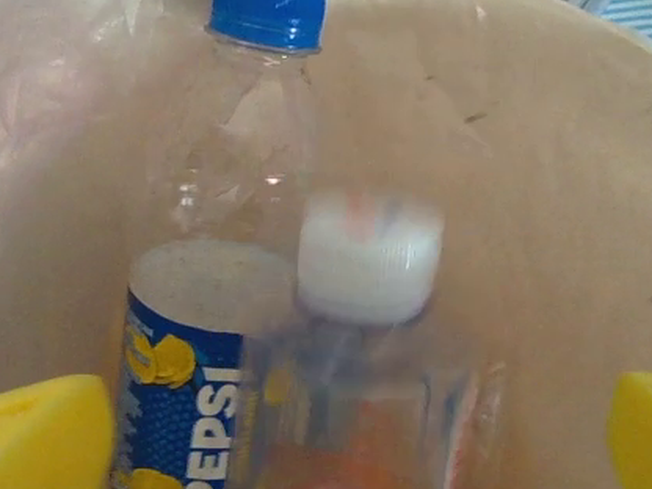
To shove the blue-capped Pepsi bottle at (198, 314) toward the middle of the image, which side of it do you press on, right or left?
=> left
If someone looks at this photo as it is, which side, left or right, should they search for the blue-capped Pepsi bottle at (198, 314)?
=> left
